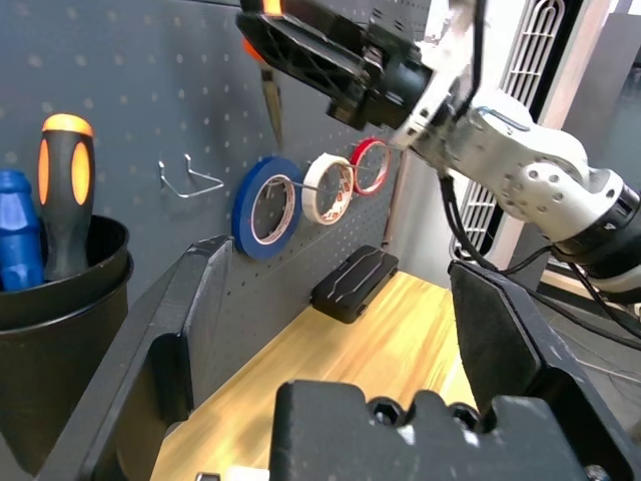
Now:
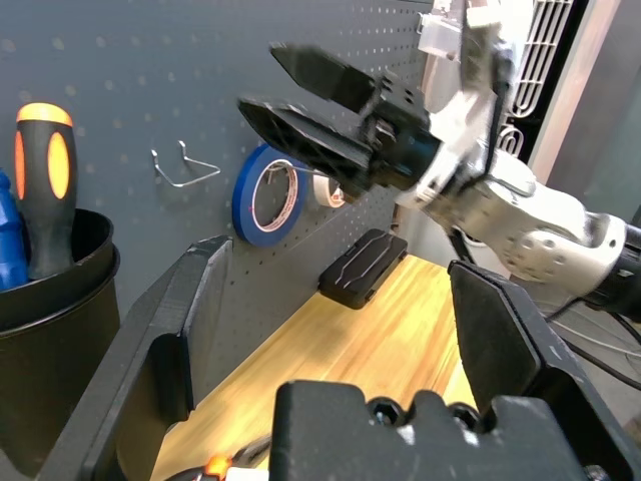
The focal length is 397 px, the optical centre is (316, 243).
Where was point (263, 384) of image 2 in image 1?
[255, 397]
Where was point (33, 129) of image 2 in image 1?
[59, 139]
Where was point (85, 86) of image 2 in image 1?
[102, 100]
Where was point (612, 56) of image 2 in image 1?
[592, 87]
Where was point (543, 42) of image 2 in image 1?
[528, 72]
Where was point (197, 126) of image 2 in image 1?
[203, 141]
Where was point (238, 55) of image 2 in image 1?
[244, 75]
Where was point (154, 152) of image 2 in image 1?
[161, 164]
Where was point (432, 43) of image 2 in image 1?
hidden
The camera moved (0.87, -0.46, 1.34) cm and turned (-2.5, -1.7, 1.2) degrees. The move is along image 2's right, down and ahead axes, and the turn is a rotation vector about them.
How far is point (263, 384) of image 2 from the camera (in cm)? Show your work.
In image 1: (255, 397)
Lens distortion: small
With the camera's turn undone = (255, 397) rotated by (2.5, 1.7, -1.2) degrees = (271, 378)
Shift in x = 271 - 263 = 8 px, too small to triangulate
Depth by eye ≈ 50.3 cm
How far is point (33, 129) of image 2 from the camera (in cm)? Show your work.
In image 1: (59, 139)
Lens distortion: small
With the camera's turn undone = (59, 139) rotated by (2.5, 1.7, -1.2) degrees = (70, 128)
Shift in x = 70 - 33 = 37 px
Pixels from centre = 70 - 316 = -246 px
Depth = (focal length * move right - pixels from centre * move ahead) / shift = (397 * 0.87 - (-246) * 1.34) / 37 = (345.39 - (-329.64)) / 37 = 675.03 / 37 = 18.2 cm
